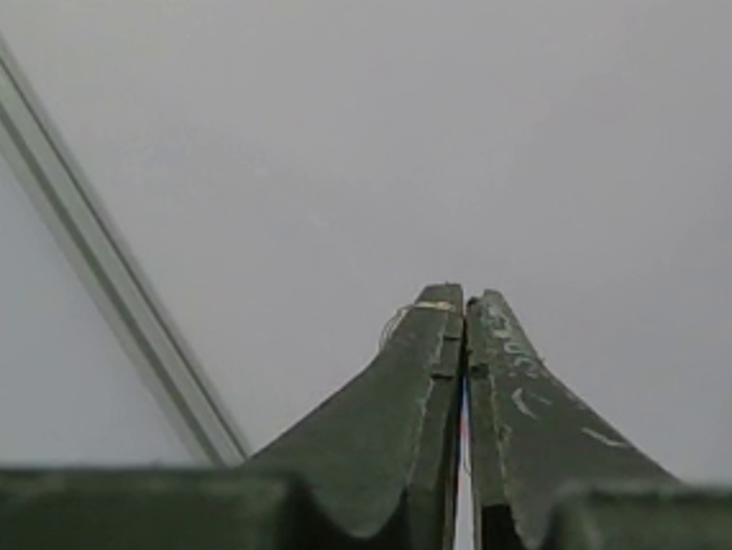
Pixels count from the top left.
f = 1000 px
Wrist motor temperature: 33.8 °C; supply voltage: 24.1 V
What distance is the point @ (x=500, y=65) from the camera at?
Answer:
approx. 717 mm
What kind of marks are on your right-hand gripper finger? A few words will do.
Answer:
Light scratches and scuffs
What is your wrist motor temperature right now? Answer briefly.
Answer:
33.8 °C
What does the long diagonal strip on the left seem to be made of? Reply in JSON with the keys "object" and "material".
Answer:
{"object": "diagonal strip", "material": "metal or plastic, hard to tell"}
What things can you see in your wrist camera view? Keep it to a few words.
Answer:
Dark gripper fingers, pale flat surface, diagonal strip
Distance between the point @ (x=500, y=65) and pixel (x=508, y=438) please
Answer:
approx. 657 mm
Of pixel (x=364, y=431) and pixel (x=108, y=251), which sits deeper in the scene?
Answer:
pixel (x=108, y=251)
